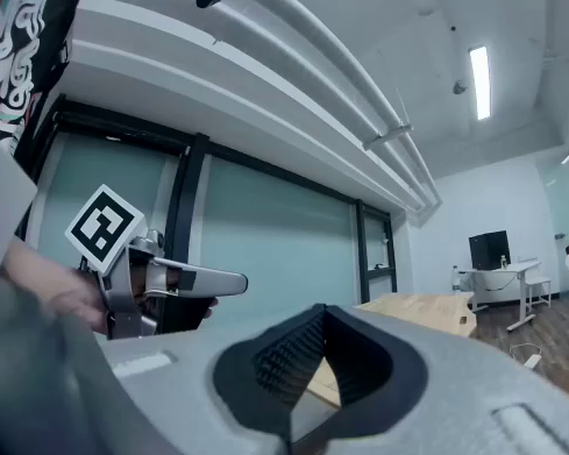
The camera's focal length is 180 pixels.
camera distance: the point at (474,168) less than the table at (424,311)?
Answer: no
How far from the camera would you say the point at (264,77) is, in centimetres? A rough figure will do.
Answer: 83 centimetres.
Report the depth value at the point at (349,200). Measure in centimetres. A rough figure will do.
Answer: Looks like 195 centimetres.
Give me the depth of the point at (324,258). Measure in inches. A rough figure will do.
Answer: Estimated at 63 inches.
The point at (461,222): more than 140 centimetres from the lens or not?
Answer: yes
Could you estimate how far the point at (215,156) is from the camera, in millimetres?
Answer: 1140 millimetres, roughly.
